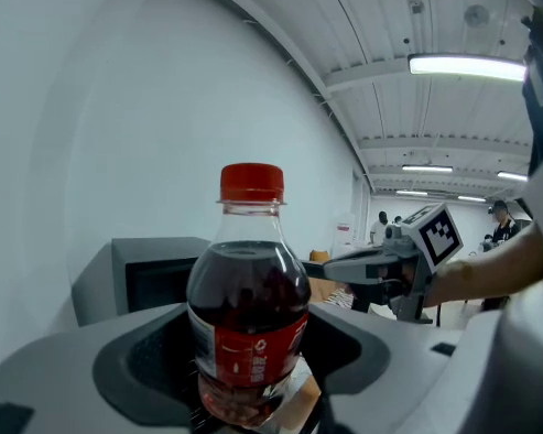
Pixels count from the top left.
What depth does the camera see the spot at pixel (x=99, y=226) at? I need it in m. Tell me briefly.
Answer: 0.40 m.
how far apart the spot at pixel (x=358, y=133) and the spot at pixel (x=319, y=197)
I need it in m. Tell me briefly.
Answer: About 2.24 m apart.
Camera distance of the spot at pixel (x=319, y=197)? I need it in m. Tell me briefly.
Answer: Close to 2.07 m.
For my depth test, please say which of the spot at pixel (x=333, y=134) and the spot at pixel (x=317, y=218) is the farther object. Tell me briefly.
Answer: My answer is the spot at pixel (x=333, y=134).
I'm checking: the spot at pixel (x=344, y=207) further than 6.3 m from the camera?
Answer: No
